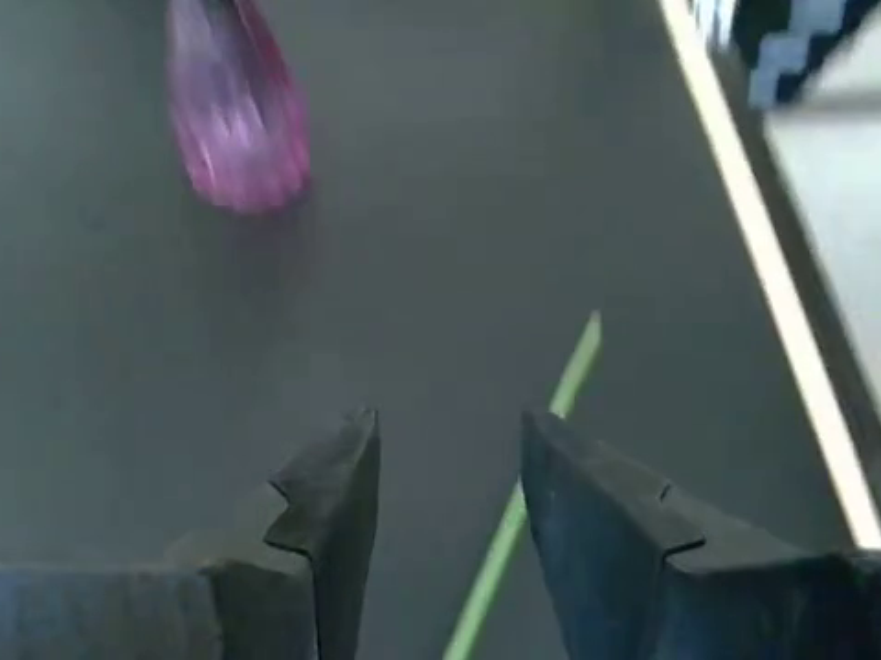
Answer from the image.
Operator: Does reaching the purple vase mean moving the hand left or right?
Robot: left
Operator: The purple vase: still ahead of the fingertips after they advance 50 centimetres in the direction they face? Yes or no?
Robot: No
